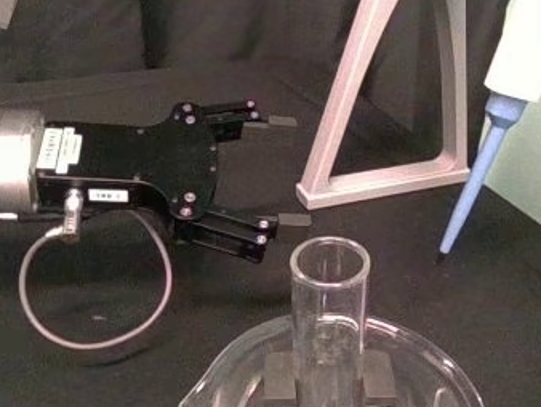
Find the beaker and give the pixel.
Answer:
(450,388)

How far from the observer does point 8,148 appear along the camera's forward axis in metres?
0.325

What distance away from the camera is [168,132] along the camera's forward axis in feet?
1.201

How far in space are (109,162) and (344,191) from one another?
0.240 meters

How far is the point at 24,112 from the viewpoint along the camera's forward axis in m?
0.340

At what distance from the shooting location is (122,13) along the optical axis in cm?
72.5

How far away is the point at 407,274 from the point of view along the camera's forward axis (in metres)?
0.463

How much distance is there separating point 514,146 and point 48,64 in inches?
25.67

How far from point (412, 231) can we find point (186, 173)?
0.231m

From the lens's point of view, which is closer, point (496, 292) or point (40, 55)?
point (496, 292)

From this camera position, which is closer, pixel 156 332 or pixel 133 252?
pixel 156 332

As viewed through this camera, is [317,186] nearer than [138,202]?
No

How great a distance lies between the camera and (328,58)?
843 millimetres

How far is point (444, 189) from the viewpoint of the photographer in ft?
1.860

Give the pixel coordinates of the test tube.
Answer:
(328, 319)

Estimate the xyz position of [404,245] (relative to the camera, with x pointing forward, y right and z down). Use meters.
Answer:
(0.493, 0.104, 0.033)

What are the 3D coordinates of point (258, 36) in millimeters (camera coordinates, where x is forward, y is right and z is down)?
(814, -16, -219)

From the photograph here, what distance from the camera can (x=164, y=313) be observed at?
0.412m

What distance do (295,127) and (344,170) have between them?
0.642 ft
